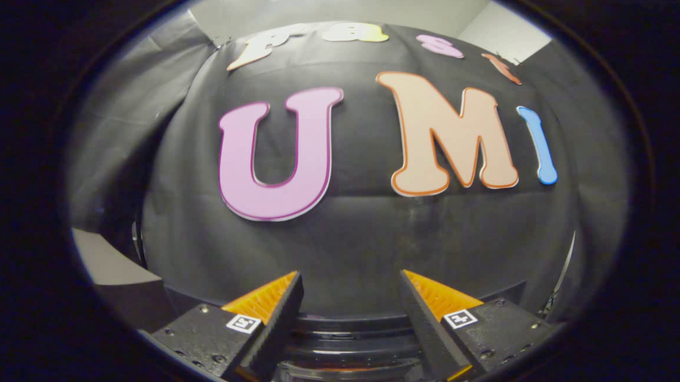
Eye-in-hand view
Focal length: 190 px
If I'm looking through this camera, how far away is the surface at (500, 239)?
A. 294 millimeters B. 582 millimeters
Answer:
A
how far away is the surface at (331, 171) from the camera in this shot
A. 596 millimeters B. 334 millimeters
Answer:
B
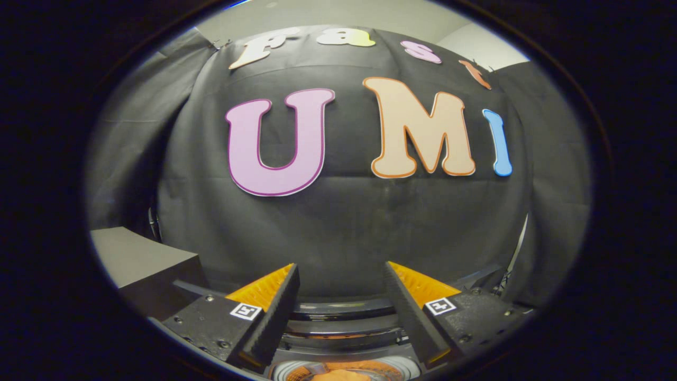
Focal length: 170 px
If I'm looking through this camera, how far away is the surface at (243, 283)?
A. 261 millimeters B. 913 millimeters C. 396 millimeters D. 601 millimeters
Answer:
C
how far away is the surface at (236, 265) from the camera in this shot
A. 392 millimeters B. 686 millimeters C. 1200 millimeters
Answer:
A
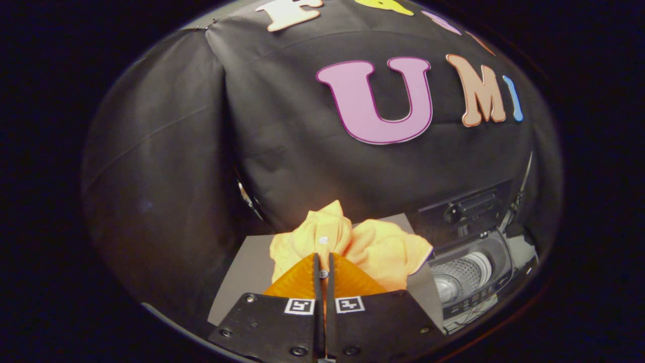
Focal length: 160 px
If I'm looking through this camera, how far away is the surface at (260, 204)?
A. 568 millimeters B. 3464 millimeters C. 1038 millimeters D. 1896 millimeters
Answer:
A
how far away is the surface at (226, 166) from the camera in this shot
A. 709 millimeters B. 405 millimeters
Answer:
B
